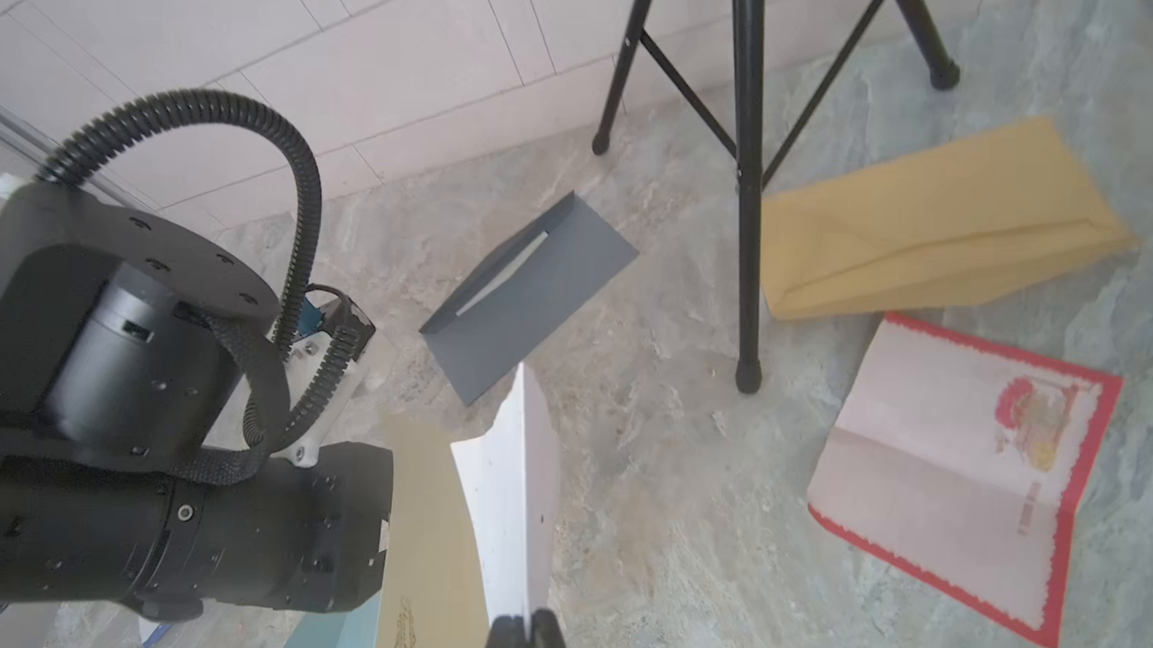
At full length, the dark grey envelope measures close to 0.224 metres.
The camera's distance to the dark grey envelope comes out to 0.522 metres.
